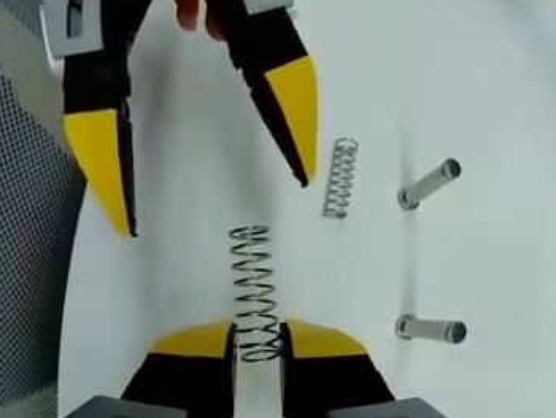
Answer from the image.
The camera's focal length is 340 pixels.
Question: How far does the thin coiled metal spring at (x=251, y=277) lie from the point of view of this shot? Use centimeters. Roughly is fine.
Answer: Approximately 20cm

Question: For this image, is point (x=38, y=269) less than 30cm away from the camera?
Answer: Yes

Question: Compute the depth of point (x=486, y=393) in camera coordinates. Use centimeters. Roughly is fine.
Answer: Approximately 19cm

